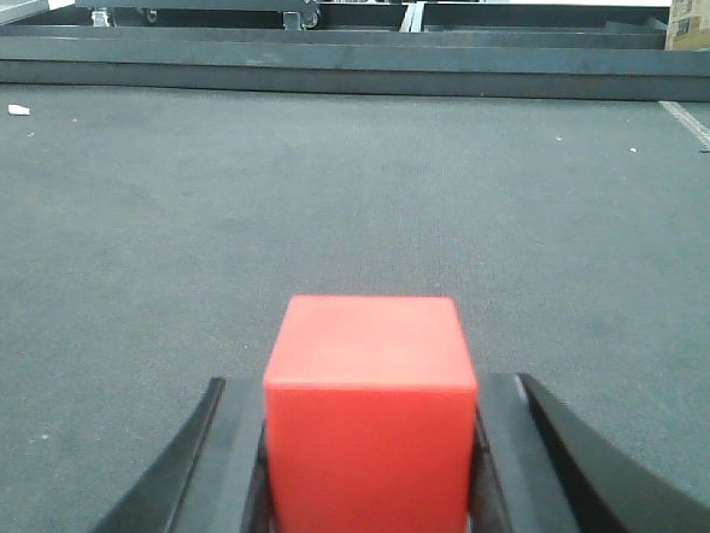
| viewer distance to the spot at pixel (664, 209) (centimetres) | 63 |
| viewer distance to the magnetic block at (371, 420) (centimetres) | 10 |
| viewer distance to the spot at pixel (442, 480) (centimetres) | 11 |
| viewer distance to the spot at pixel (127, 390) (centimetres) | 41 |
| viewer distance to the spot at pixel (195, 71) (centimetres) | 99 |
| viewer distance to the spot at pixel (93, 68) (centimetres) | 100 |
